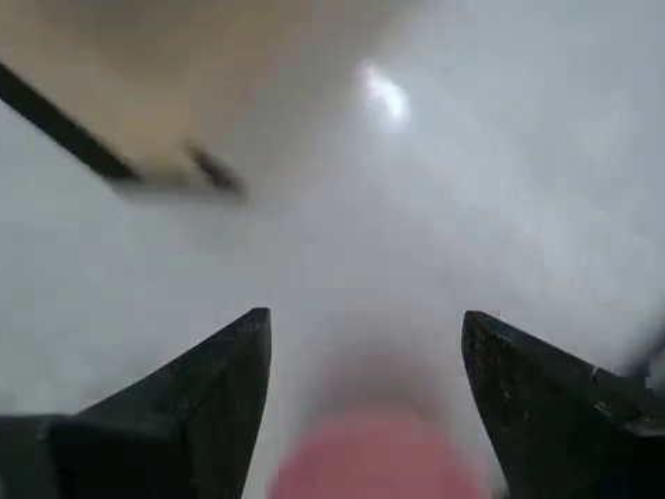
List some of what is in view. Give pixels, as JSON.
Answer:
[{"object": "pink bowl", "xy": [378, 462]}]

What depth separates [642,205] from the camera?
1.065 feet

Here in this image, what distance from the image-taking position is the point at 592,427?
0.06 meters

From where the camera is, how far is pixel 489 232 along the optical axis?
336mm

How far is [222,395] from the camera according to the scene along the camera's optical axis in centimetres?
7.1

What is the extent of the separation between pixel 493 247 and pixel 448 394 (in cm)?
11.9

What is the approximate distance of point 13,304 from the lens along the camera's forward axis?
0.37 metres

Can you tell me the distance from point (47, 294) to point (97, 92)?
9.35 inches

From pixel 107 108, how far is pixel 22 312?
26.0 centimetres

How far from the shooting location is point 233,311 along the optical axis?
0.36 meters

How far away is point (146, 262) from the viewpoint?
1.186ft

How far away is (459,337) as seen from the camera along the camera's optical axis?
0.34 meters

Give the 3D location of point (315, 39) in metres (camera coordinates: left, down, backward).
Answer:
(0.013, -0.160, -0.342)

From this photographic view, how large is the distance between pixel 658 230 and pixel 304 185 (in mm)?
264

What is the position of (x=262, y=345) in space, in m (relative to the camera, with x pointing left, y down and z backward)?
(0.015, 0.020, -0.093)
